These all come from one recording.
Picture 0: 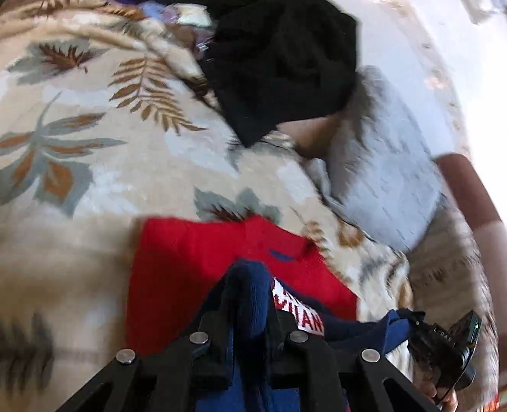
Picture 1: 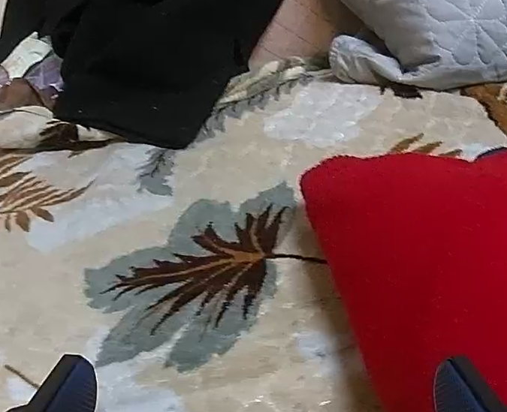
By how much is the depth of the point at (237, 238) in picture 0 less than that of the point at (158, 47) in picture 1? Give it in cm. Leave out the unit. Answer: 17.0
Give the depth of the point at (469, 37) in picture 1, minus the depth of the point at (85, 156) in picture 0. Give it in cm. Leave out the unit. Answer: 16.2
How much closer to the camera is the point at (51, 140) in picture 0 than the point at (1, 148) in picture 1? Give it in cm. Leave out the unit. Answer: 27.4
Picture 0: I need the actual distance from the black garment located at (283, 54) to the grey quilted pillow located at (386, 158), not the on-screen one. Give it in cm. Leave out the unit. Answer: 32.3
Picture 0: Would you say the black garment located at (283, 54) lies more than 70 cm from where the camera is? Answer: no
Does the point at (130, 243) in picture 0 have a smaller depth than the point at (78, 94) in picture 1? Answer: yes
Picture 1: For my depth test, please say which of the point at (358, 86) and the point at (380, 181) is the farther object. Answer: point at (358, 86)
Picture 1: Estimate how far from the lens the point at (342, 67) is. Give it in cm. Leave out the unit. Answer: 41.3
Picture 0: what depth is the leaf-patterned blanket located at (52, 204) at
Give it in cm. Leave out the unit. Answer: 13.7
